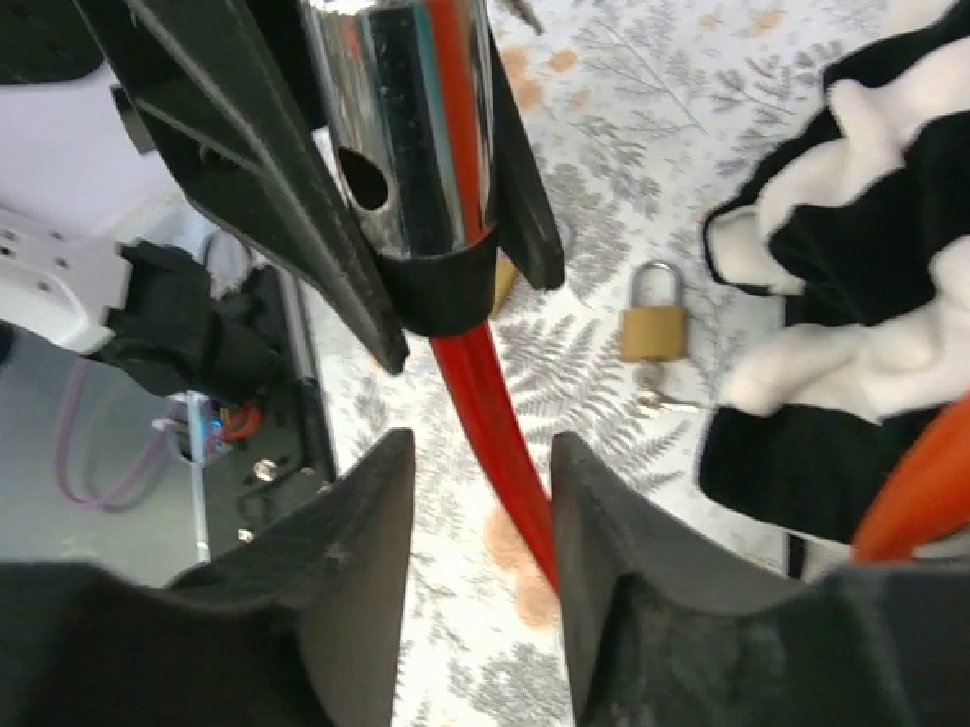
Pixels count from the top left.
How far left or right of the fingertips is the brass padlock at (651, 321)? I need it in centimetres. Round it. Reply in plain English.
Approximately 10 cm right.
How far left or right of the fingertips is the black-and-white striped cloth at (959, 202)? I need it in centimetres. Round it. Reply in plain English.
Approximately 18 cm right.
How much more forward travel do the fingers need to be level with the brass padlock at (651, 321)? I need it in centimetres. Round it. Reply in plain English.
Roughly 20 cm.
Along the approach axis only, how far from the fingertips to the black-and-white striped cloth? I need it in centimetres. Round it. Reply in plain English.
I'd say 13 cm.
